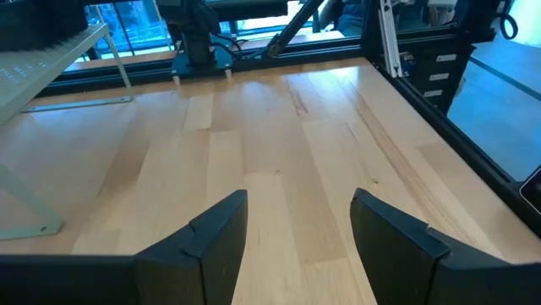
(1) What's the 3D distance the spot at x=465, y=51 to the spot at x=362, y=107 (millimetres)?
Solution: approximately 352 millimetres
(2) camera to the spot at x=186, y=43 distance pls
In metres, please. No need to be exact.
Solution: approximately 0.54 metres
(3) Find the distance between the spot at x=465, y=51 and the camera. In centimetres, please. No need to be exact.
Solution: approximately 61 centimetres
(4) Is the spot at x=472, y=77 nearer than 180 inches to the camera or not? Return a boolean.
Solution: true
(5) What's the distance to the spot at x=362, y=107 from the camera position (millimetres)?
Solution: approximately 457 millimetres
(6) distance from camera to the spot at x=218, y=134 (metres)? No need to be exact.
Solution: approximately 0.43 metres
